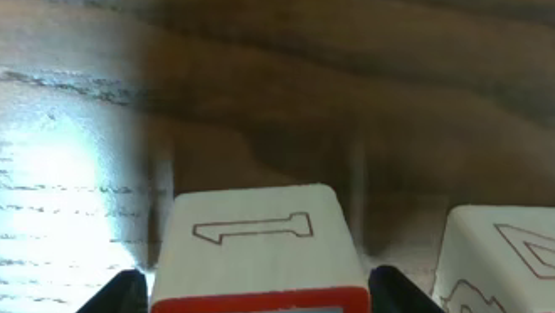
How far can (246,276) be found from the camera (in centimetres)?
7.7

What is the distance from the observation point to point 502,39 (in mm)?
95

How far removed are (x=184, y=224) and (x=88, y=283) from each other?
31 millimetres

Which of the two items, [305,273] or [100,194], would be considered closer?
[305,273]

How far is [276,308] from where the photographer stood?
0.075 meters

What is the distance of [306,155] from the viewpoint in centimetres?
10.0

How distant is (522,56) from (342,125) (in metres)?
0.034

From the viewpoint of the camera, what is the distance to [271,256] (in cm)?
8.2

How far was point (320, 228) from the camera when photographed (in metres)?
0.089

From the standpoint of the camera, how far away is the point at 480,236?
9.6 cm

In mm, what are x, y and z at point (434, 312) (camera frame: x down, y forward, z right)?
(21, 78, 22)

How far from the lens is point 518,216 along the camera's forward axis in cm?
10.3

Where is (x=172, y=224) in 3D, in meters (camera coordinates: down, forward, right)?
(0.011, 0.091, -0.017)

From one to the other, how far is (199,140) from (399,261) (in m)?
0.046

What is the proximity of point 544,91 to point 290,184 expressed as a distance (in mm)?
48

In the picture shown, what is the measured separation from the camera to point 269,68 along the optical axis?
9.3cm

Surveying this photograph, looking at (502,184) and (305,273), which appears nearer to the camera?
(305,273)

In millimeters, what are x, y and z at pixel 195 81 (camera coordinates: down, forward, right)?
(-13, 93, -14)

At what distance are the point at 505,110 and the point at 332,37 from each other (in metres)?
0.035

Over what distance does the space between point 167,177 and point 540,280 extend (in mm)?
63
